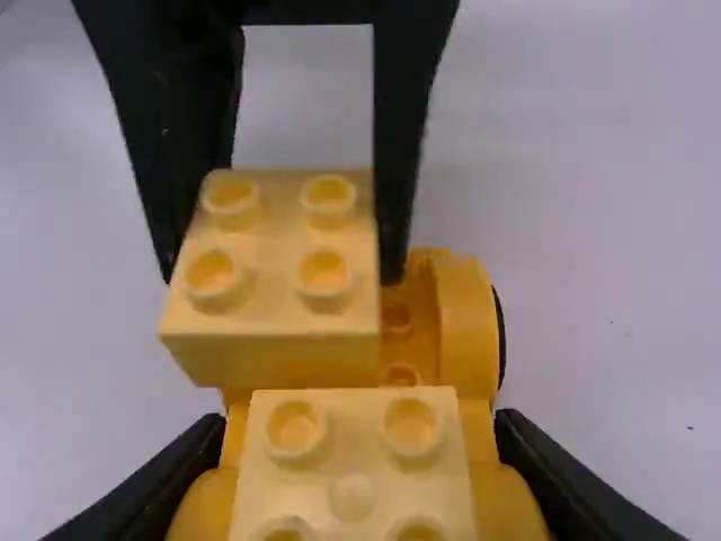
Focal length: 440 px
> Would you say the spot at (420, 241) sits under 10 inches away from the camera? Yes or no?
yes
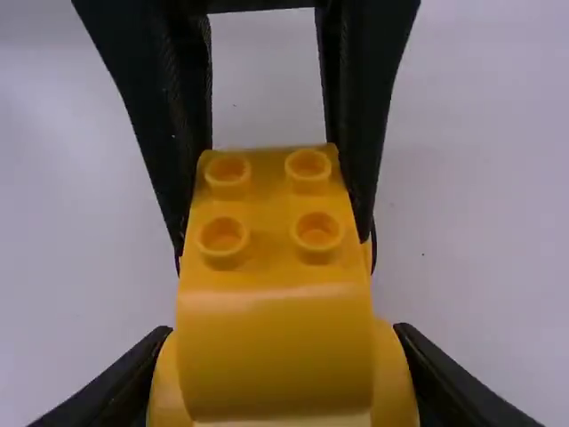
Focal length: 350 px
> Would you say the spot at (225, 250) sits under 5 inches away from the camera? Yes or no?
yes
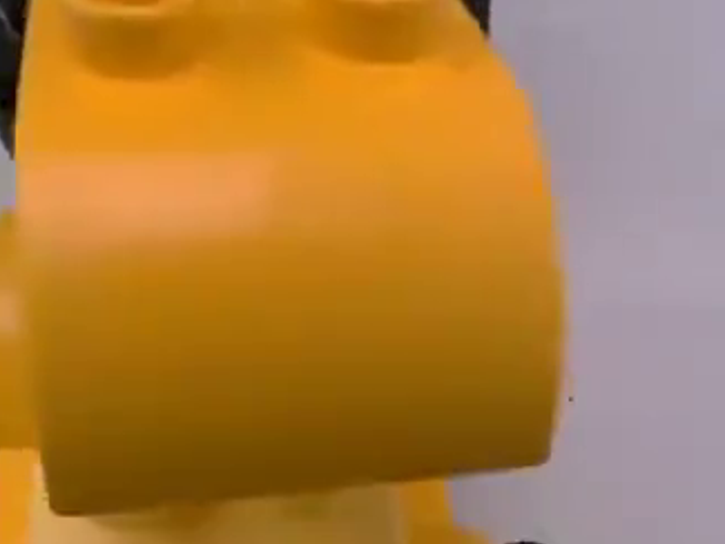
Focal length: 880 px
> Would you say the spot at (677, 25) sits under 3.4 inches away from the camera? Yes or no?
no
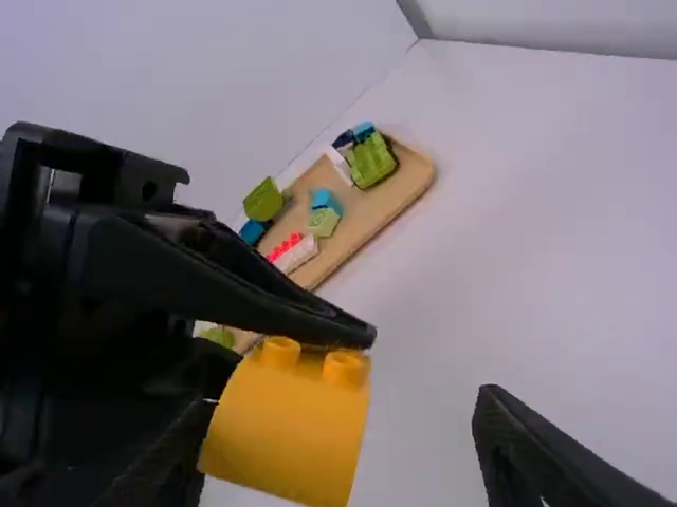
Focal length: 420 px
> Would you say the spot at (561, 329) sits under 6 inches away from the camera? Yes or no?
no
